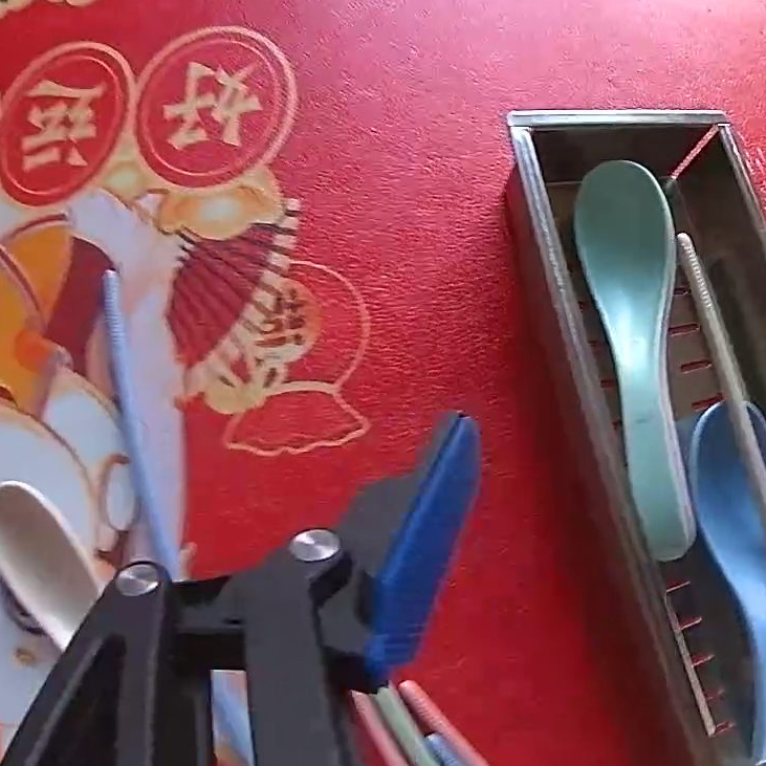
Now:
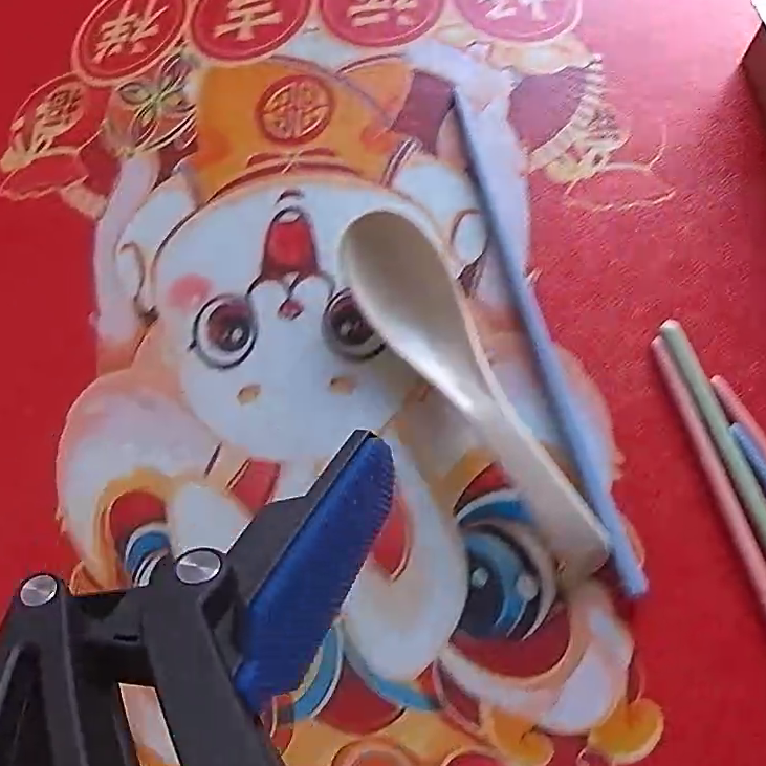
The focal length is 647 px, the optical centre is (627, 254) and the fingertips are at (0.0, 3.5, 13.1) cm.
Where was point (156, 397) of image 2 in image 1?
out of view
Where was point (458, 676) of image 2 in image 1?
out of view
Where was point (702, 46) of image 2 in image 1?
[451, 172]
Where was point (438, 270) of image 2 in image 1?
[72, 556]
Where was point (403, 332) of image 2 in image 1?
[55, 620]
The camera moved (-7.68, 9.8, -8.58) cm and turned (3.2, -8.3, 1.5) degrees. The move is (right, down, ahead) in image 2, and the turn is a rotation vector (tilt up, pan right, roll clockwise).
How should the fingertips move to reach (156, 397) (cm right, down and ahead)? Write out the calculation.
Match in image 1: out of view, so can't triangulate
Depth by eye ≈ 18.7 cm
Right of the camera ≈ -17.3 cm
Down from the camera ≈ 5.3 cm
Offset = (right, down, depth) − fingertips = (-17.3, 5.3, 18.7) − (0.0, 3.5, 13.1) = (-17.3, 1.8, 5.6) cm
If I closed now, would that point be between the fingertips? no
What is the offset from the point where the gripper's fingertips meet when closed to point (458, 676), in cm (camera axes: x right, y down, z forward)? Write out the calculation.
Match in image 1: out of view, so can't triangulate
Depth by eye ≈ 17.5 cm
Right of the camera ≈ -5.6 cm
Down from the camera ≈ 13.9 cm
Offset = (right, down, depth) − fingertips = (-5.6, 13.9, 17.5) − (0.0, 3.5, 13.1) = (-5.6, 10.4, 4.4) cm
If I closed now, would that point be between the fingertips? no
